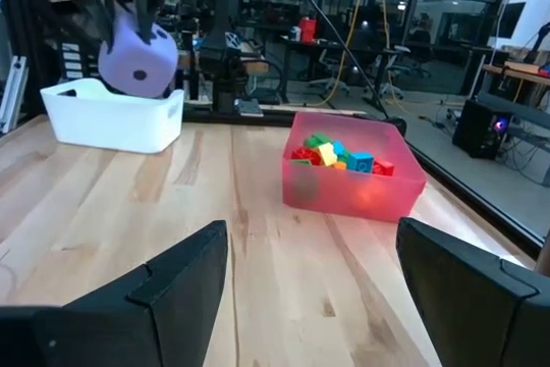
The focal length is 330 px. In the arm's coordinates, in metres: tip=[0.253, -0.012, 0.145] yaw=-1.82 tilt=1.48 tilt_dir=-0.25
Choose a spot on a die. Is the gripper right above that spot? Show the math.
Die: pixel (139, 56)
Where the gripper would land: below the picture
Gap right in the picture ≈ -0.202 m
Gap up in the picture ≈ 0.356 m
Picture right, in the arm's axes = (cos(yaw), sin(yaw)) = (cos(-1.82), sin(-1.82)) = (-0.247, -0.969)
Picture up, in the arm's axes = (-sin(yaw), cos(yaw)) = (0.969, -0.247)
Move = gap right × picture right + gap up × picture up = -0.202 × (-0.247, -0.969) + 0.356 × (0.969, -0.247) = (0.395, 0.108) m
Goal = tip + move = (0.253, -0.012) + (0.395, 0.108) = (0.648, 0.096) m
Length of the move = √(0.395² + 0.108²) = 0.409 m
Lined up (within 0.02 m)? 0.409 ≥ 0.02, so no
